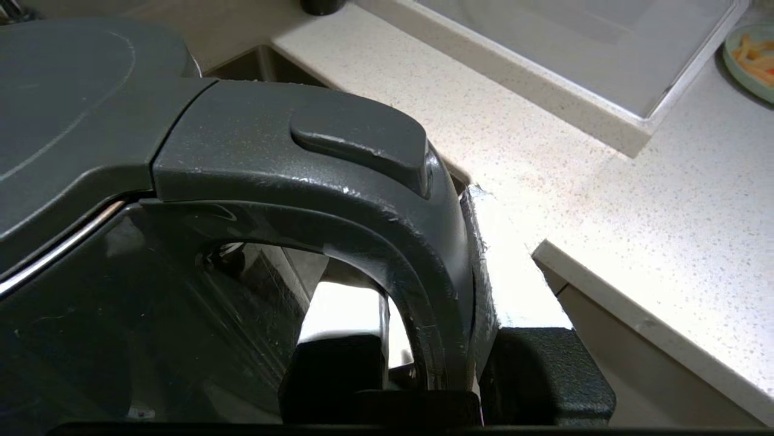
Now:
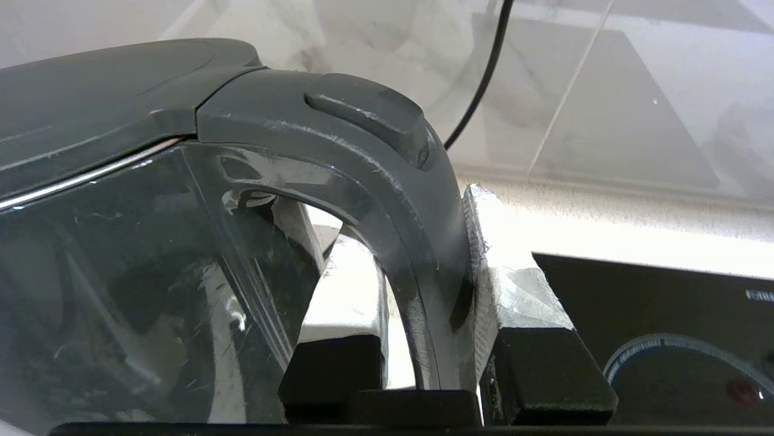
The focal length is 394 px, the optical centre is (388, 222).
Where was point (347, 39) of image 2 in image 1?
out of view
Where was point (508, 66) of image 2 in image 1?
out of view
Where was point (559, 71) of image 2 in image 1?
out of view
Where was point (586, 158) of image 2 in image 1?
out of view
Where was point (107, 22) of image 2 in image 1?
out of view
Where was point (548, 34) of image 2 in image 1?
out of view
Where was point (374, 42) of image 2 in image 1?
out of view
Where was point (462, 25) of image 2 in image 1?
out of view
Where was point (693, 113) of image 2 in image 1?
out of view
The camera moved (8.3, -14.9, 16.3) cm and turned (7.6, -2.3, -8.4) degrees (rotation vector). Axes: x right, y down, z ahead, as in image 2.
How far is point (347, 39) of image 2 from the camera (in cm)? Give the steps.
Same point in image 1: out of view, so can't triangulate
Depth by eye ≈ 31.2 cm
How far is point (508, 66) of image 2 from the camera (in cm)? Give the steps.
Same point in image 1: out of view, so can't triangulate
Depth by eye ≈ 32.0 cm
